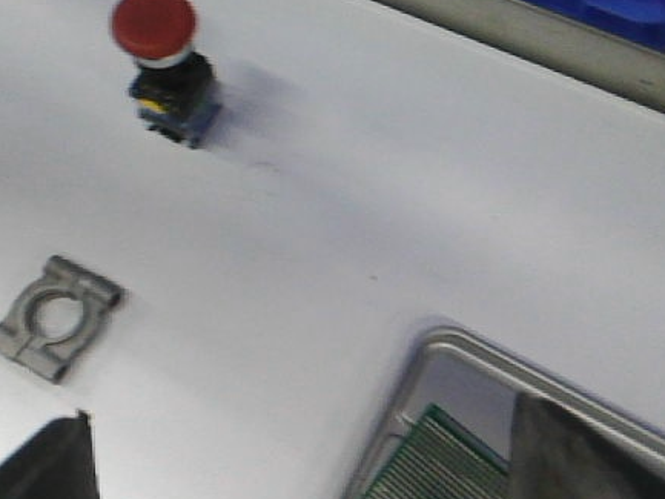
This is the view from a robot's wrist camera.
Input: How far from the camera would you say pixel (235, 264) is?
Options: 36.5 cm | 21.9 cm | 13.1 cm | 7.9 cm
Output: 36.5 cm
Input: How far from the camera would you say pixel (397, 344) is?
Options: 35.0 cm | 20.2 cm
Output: 35.0 cm
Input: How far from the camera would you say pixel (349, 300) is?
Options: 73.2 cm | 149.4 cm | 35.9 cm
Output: 35.9 cm
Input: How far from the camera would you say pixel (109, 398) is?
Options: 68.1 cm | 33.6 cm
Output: 33.6 cm
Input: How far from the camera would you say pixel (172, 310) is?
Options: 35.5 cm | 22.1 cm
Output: 35.5 cm
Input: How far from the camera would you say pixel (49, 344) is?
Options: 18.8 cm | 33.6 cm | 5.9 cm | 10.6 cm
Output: 33.6 cm
